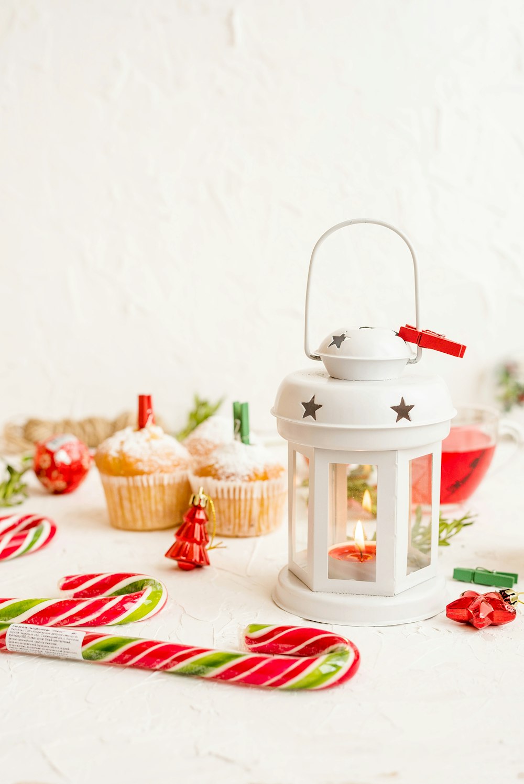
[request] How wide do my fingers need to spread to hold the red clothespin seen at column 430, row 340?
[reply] 0.8 cm.
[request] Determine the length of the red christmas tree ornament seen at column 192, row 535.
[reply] 4.8 cm.
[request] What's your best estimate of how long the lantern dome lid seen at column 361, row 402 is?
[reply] 8.9 cm.
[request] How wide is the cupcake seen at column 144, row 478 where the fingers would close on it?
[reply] 6.5 cm.
